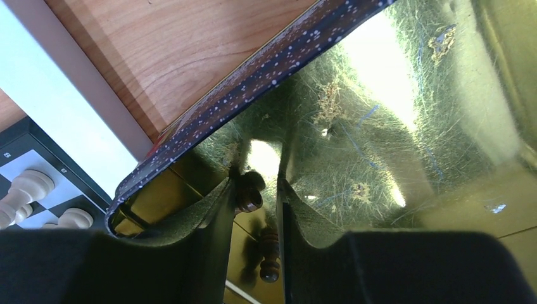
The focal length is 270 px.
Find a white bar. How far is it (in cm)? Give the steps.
Location: (52, 82)
Opposite edges: (31, 118), (95, 68)
Size in the image = √((95 - 31)² + (118 - 68)²) = 81 px
True size ≈ 3.4 cm
Depth = focal length × true size / size in the image = 270 × 3.4 / 81 = 11.3 cm
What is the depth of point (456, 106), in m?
0.123
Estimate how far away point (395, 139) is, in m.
0.134
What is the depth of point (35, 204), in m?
0.159
